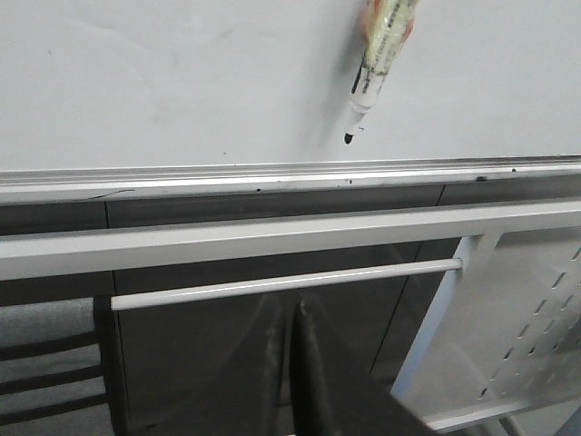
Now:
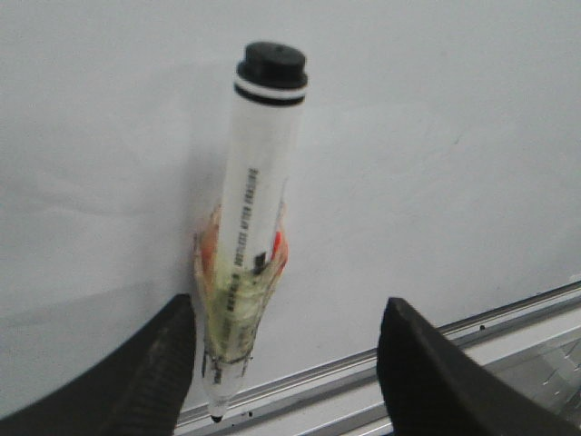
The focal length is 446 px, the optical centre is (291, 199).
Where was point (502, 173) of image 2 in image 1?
[549, 11]
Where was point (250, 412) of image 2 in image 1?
[350, 180]
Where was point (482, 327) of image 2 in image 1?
[514, 170]
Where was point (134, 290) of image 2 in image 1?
[322, 26]
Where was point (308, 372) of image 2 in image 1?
[391, 162]
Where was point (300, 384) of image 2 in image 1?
[385, 171]
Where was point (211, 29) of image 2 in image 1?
out of view
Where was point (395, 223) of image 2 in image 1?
[477, 31]
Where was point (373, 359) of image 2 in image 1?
[436, 168]
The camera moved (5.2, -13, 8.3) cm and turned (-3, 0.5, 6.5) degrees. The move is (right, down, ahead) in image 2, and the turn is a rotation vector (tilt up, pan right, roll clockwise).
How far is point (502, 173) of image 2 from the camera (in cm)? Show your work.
Match in image 1: (549, 11)
Lens distortion: small
Without the rotation = (549, 11) rotated by (3, -0.5, -6.5) degrees = (526, -45)
Disparity in y = -45 - 173 = -218 px
Pixels from centre = -45 - 199 = -244 px
Depth = (focal length * move down - pixels from centre * move ahead) / disparity = (446 * (-13) - (-244) * 8.3) / (-218) = (-5798 - (-2025.2)) / (-218) = -3772.8 / (-218) = 17.3 cm
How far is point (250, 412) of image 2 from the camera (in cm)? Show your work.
Match in image 1: (350, 180)
Lens distortion: small
Without the rotation = (350, 180) rotated by (3, -0.5, -6.5) degrees = (342, 150)
Disparity in y = 150 - 412 = -262 px
Pixels from centre = 150 - 199 = -49 px
Depth = (focal length * move down - pixels from centre * move ahead) / disparity = (446 * (-13) - (-49) * 8.3) / (-262) = (-5798 - (-406.7)) / (-262) = -5391.3 / (-262) = 20.6 cm
